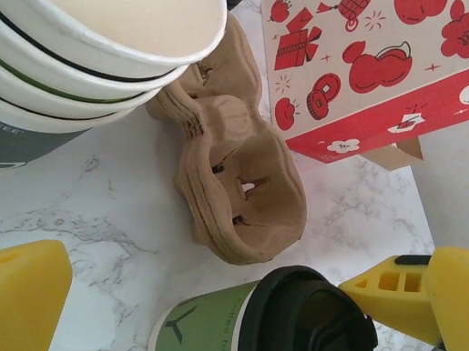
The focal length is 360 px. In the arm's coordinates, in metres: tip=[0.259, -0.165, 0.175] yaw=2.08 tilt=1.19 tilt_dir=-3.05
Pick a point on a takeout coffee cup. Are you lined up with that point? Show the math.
Takeout coffee cup: pixel (203, 337)
Going straight down, the gripper lands at: (39, 299)
Offset right in the picture ~ 0.068 m
Offset up in the picture ~ -0.017 m
Picture right, in the arm's axes = (cos(yaw), sin(yaw)) = (cos(2.08), sin(2.08)) = (-0.487, 0.873)
Picture up, in the arm's axes = (-sin(yaw), cos(yaw)) = (-0.873, -0.487)
Move = offset right * picture right + offset up * picture up = 0.068 * (-0.487, 0.873) + (-0.017) * (-0.873, -0.487) = (-0.018, 0.068) m
New position = tip + move = (0.259, -0.165) + (-0.018, 0.068) = (0.241, -0.097) m
Distance to move = sqrt((-0.018)**2 + 0.068**2) = 0.070 m
Lined up (within 0.02 m)? 0.070 >= 0.02, so no
